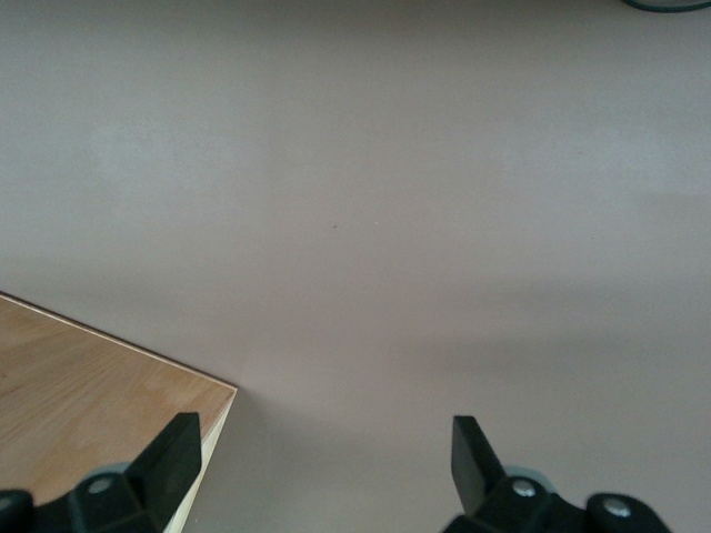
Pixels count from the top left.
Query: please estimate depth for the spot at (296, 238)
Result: Around 56.9 cm.
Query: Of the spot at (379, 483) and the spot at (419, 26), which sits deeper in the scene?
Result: Probably the spot at (379, 483).
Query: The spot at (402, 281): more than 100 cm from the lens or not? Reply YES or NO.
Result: NO.
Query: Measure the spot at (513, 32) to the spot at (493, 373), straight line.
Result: ~43.0 cm
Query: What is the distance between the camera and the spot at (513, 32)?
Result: Roughly 52.4 cm from the viewpoint.
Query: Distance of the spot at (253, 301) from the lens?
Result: The camera is 58.7 cm from the spot at (253, 301).
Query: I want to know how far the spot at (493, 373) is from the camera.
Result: Depth: 60.1 cm.
